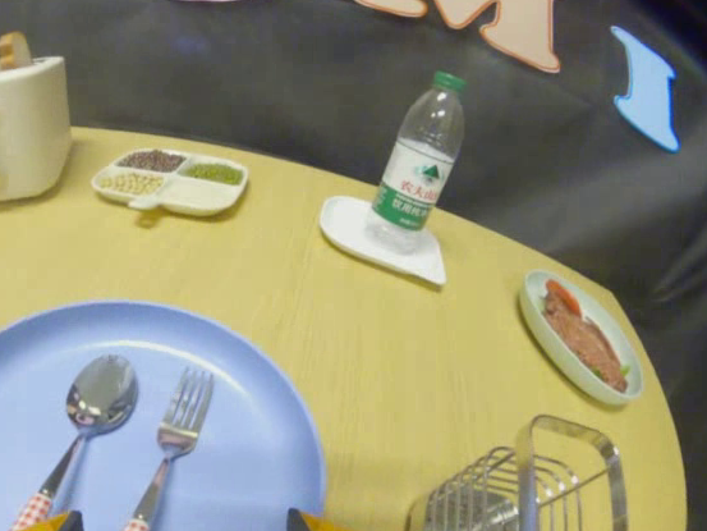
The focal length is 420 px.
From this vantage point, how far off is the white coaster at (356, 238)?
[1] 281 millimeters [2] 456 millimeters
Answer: [2] 456 millimeters
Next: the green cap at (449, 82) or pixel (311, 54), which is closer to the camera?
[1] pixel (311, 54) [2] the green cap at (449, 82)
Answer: [2] the green cap at (449, 82)
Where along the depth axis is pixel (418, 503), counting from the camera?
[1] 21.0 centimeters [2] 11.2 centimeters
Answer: [1] 21.0 centimeters
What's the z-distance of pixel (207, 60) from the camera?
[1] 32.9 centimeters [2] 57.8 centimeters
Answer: [2] 57.8 centimeters
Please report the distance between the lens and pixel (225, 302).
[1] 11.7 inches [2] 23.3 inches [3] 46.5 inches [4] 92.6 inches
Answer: [1] 11.7 inches
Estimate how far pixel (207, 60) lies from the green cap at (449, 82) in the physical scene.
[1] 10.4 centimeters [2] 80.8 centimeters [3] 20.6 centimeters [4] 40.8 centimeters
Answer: [4] 40.8 centimeters
